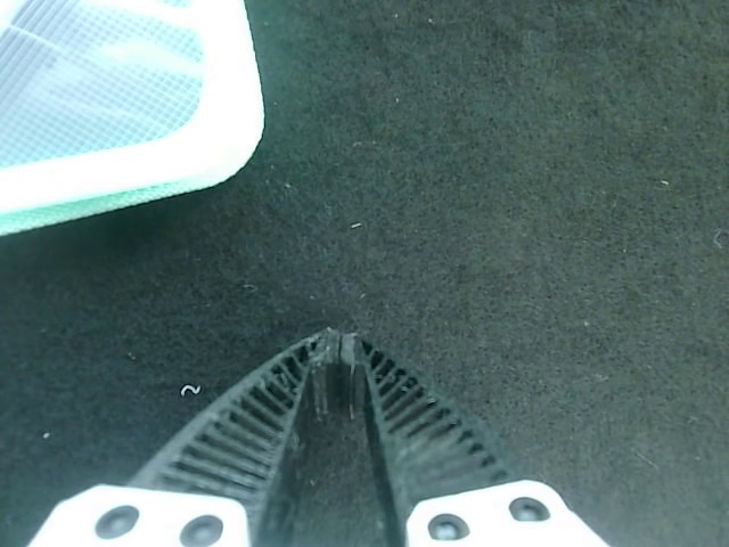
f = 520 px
Operator: What's the camera depth reading for the spot at pixel 64,334?
Options: 313 millimeters | 163 millimeters
Robot: 163 millimeters
Operator: What's the camera depth reading for the spot at pixel 588,303?
Options: 98 millimeters | 174 millimeters
Robot: 174 millimeters
Operator: What's the camera depth reading for the spot at pixel 328,194?
Options: 100 millimeters | 299 millimeters | 516 millimeters | 173 millimeters
Robot: 173 millimeters
Operator: What's the camera depth reading for the spot at pixel 460,107?
Options: 179 millimeters | 391 millimeters
Robot: 179 millimeters
Operator: What's the camera depth reading for the spot at pixel 435,107?
Options: 106 millimeters | 37 millimeters | 63 millimeters | 179 millimeters
Robot: 179 millimeters
Operator: What's the camera depth reading for the spot at pixel 342,301?
Options: 169 millimeters | 321 millimeters
Robot: 169 millimeters
Operator: I want to know how far the spot at pixel 668,217 is from the camera.
Options: 179 millimeters | 119 millimeters
Robot: 179 millimeters
